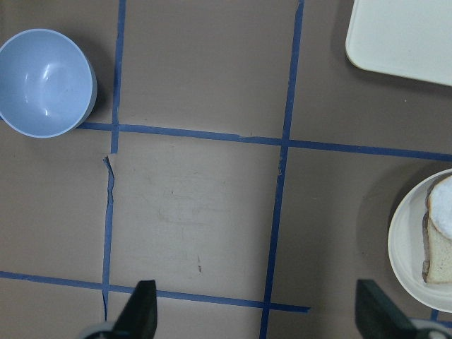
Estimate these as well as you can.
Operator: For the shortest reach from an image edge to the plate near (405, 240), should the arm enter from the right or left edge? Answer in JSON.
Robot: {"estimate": "right"}
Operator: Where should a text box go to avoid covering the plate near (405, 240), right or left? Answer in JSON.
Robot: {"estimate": "left"}
